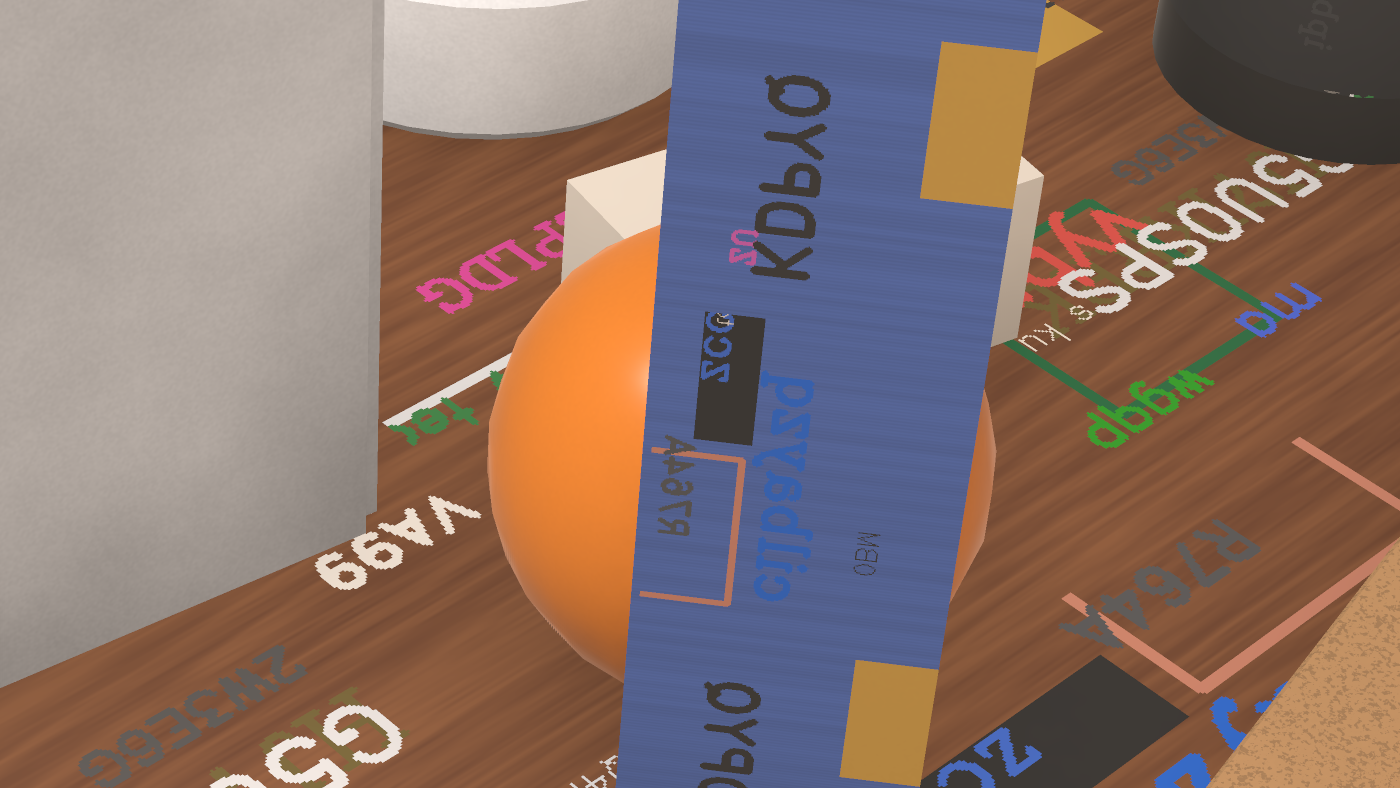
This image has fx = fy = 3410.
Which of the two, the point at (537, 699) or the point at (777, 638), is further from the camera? the point at (537, 699)
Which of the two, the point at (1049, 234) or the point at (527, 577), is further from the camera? the point at (1049, 234)
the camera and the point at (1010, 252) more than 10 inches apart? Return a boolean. true
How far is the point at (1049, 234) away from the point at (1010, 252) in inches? ~1.6 inches
